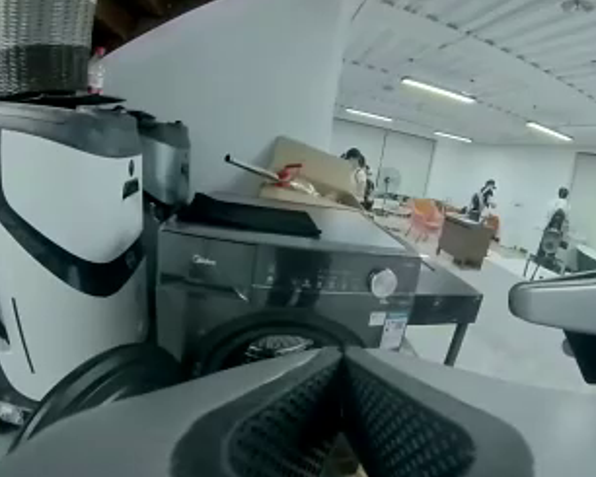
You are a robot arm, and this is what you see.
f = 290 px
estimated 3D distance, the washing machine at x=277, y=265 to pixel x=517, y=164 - 21ft.
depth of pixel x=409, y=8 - 7ft.
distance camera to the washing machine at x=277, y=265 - 2ft.
